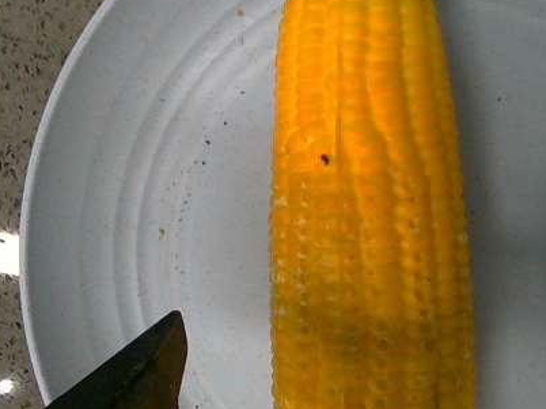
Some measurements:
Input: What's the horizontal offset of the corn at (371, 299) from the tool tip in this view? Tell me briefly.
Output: Probably 0.2 inches left.
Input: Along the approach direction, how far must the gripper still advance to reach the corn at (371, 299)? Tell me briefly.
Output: About 0.5 inches, forward only.
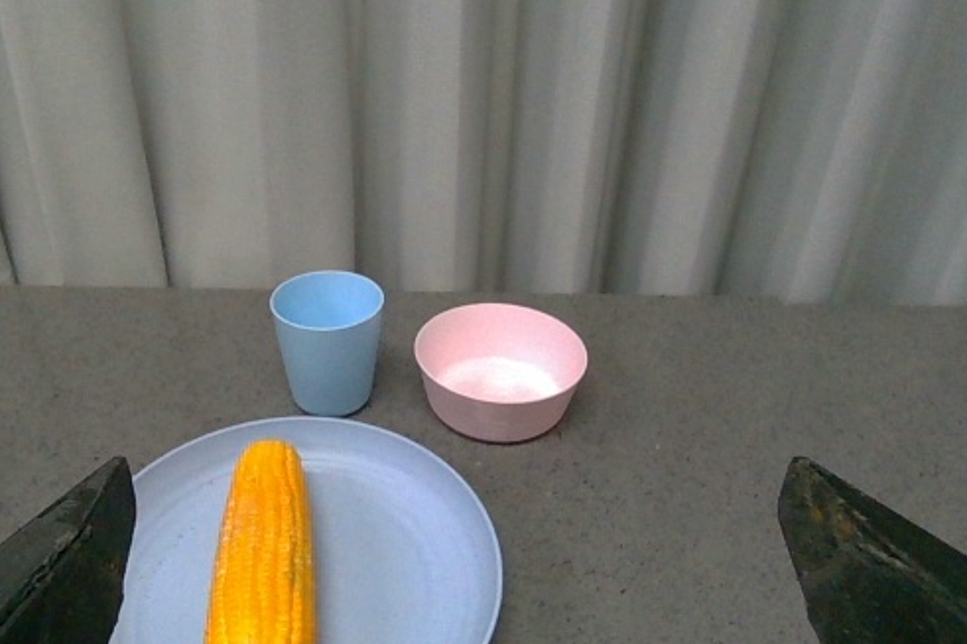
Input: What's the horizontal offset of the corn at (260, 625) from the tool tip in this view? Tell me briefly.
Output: Probably 2.4 inches left.
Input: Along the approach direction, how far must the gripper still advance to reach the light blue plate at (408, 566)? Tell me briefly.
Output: About 8.9 inches, forward only.
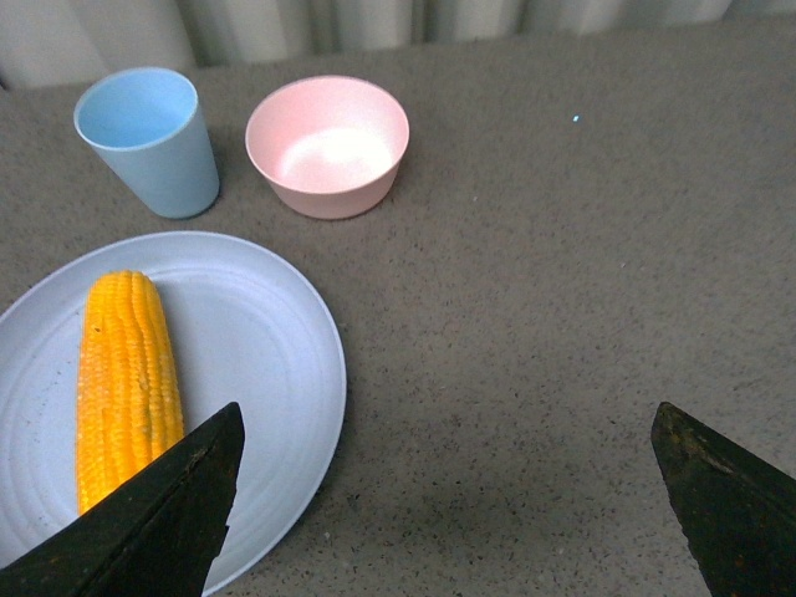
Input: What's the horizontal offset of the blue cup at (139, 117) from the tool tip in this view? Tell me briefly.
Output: Probably 7.6 inches left.
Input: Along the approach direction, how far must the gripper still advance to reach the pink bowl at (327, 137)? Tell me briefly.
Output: About 13.7 inches, forward only.
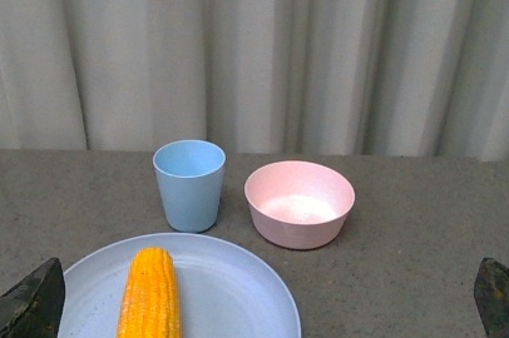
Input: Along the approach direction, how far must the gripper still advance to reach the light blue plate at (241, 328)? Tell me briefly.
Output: About 8.8 inches, forward only.
